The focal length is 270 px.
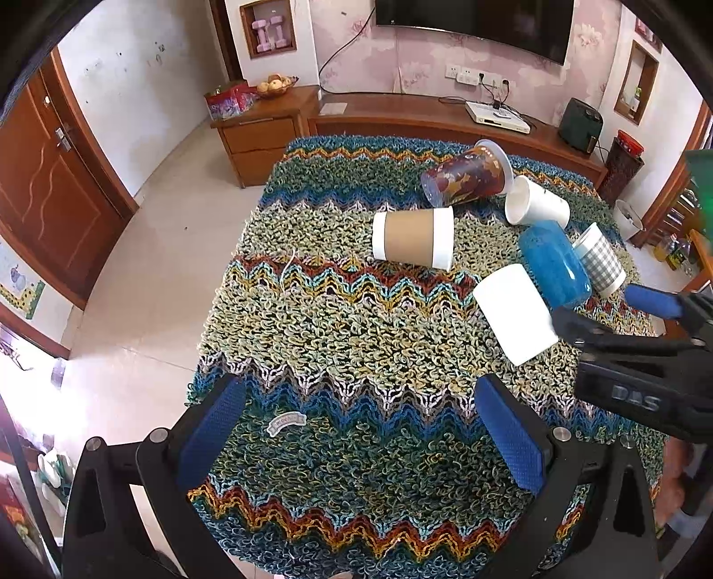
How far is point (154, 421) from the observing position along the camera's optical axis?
0.842 m

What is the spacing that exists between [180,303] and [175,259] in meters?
0.304

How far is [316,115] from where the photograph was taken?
115.0 cm

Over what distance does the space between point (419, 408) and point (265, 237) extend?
11.08 inches

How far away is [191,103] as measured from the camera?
1.715 metres

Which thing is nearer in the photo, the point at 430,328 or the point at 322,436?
the point at 322,436

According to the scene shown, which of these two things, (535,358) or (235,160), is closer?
(535,358)

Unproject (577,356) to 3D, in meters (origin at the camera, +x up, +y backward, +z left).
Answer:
(-0.070, -0.241, -0.260)

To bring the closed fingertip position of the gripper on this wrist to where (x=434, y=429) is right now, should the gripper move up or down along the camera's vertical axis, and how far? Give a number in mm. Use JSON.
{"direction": "down", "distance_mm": 87}

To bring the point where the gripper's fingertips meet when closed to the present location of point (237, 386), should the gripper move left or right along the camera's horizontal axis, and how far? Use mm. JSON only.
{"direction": "left", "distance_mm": 49}

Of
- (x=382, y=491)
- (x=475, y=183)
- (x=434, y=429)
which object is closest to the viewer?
(x=382, y=491)

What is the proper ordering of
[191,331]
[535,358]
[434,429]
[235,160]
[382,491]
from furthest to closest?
[235,160], [191,331], [535,358], [434,429], [382,491]

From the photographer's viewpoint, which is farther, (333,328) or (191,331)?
(191,331)

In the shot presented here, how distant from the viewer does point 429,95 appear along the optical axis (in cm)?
126.3

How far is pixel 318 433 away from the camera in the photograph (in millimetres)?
231

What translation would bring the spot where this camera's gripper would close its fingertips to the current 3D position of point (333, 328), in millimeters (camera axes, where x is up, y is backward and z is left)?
(3, -151, 24)

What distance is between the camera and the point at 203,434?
0.237 ft

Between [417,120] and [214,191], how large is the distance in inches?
49.24

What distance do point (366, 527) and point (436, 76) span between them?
1.808 m

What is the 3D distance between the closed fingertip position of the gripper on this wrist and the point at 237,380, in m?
0.057

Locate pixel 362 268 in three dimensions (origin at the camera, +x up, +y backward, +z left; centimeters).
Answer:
(3.3, -30.7, -0.6)

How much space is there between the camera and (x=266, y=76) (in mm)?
1116

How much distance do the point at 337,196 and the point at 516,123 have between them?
1.320 metres

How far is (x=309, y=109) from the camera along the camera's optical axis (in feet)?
3.608

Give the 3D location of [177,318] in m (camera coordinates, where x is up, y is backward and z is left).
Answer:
(-0.093, -1.055, 0.820)

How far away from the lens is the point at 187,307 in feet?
3.535

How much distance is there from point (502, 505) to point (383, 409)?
16.3 cm
